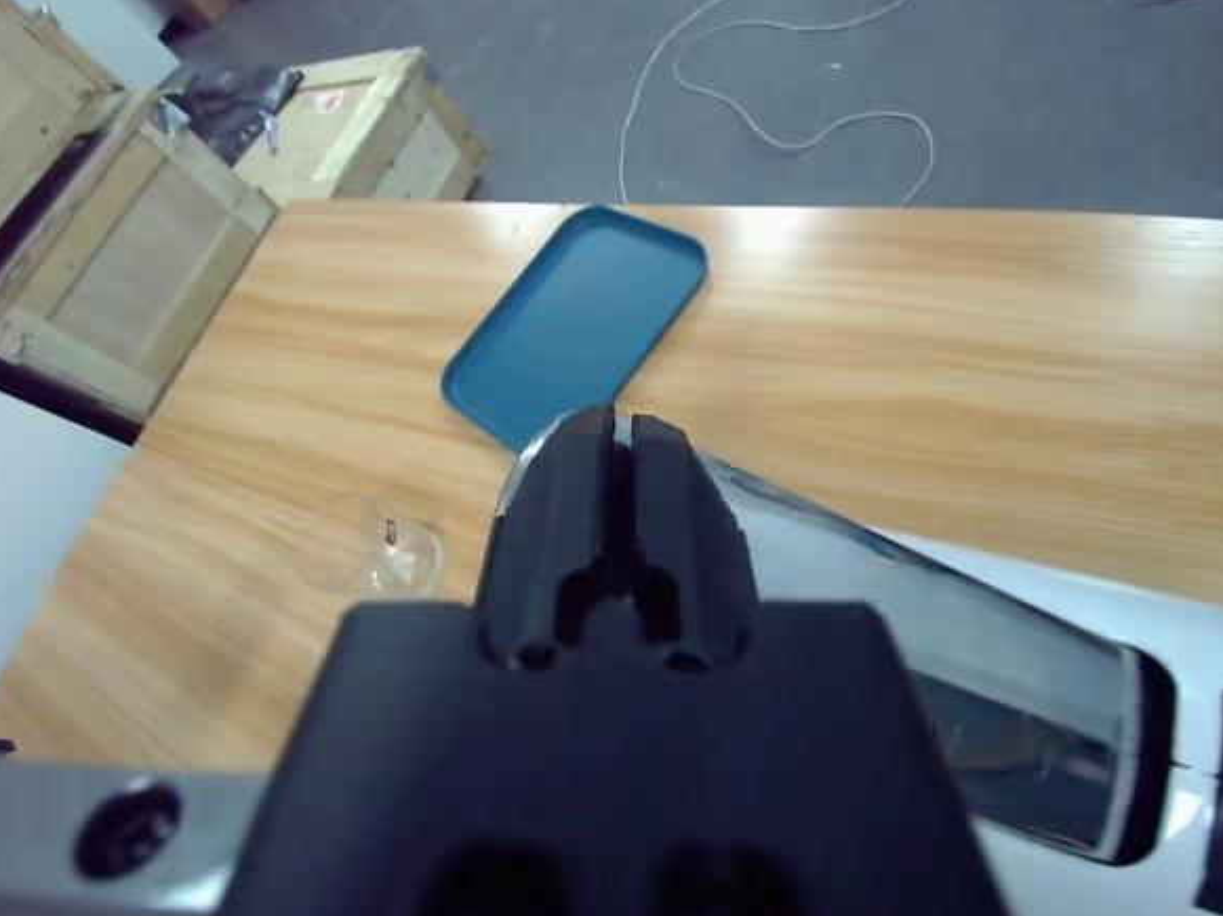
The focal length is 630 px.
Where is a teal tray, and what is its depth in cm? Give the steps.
Location: (571, 321)
Endpoints: (489, 432), (656, 226)
Span in pixels = sqrt((656 - 489)^2 + (432 - 226)^2) = 265 px
True span: about 23.5 cm
Depth = focal length * true span / span in pixels = 630 * 23.5 / 265 = 55.9 cm
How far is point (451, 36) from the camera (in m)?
2.360
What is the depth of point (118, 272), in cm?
84.1
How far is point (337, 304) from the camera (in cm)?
69.0
